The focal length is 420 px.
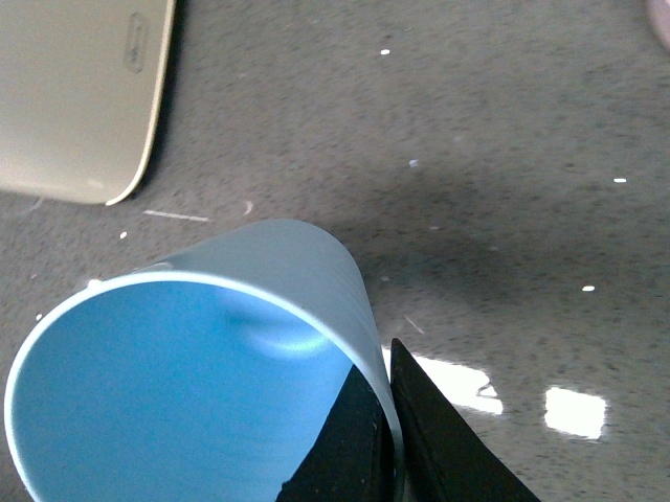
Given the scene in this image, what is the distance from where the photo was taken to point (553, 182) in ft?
0.767

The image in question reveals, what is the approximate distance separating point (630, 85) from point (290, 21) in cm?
22.0

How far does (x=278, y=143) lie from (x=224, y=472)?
229mm

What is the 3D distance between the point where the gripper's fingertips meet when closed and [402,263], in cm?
16.8

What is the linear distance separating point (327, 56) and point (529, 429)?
26.8cm

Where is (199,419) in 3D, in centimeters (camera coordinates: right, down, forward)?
(-4.3, 5.2, 13.1)

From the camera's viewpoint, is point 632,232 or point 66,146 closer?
point 632,232

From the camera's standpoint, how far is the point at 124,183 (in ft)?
1.024

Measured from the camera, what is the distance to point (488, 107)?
248mm

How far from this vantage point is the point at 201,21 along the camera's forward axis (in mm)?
328

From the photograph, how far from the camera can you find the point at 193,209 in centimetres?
32.5

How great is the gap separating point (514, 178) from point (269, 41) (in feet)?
0.657

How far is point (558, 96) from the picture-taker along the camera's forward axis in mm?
234

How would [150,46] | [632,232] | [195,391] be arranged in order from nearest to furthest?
[195,391]
[632,232]
[150,46]

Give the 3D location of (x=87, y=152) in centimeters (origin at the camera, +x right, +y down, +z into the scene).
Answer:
(-16.9, -7.1, 28.1)

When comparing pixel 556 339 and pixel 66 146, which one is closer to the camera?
pixel 556 339

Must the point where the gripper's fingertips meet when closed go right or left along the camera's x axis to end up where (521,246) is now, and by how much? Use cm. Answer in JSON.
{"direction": "right", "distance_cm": 9.9}

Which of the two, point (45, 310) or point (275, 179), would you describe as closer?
point (275, 179)

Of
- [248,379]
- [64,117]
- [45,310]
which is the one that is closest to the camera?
[248,379]

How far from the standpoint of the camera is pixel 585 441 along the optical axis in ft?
0.735

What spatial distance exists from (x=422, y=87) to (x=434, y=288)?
12.7cm

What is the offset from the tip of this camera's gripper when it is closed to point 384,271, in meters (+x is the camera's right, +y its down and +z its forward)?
(0.023, -0.013, 0.167)

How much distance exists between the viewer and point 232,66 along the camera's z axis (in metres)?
0.316

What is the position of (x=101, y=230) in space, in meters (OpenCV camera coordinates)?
(-0.204, -0.022, 0.359)

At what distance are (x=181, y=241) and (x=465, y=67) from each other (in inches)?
9.38

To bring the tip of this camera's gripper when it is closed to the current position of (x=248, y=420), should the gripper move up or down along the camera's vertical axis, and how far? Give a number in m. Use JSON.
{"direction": "down", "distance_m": 0.034}

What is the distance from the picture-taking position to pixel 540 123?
0.237 meters
